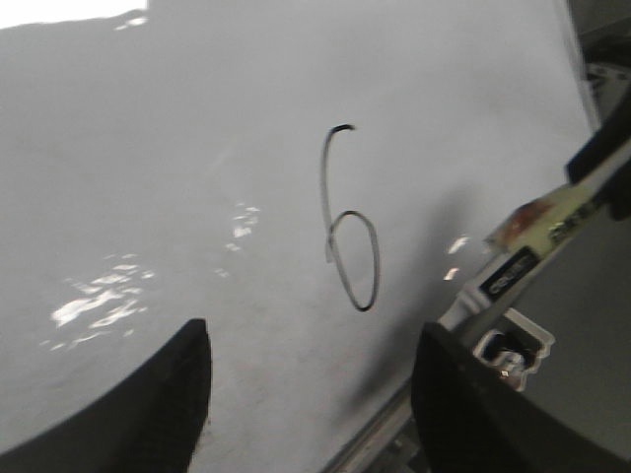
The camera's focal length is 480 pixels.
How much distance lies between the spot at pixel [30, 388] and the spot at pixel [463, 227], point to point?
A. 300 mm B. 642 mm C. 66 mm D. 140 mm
A
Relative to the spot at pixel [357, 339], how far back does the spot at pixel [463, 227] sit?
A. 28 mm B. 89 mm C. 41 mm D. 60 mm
B
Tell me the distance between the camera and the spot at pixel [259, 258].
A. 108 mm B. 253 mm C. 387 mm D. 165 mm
B
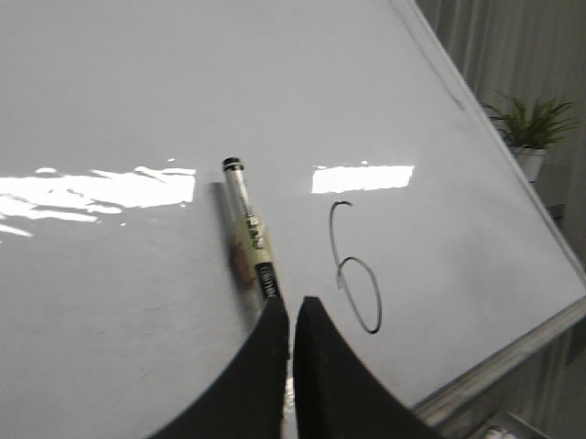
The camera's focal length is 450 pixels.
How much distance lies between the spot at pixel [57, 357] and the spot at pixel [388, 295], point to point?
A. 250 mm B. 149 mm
A
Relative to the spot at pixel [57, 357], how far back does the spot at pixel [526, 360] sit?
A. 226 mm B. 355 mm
A
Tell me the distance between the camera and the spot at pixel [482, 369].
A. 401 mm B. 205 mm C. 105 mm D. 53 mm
A
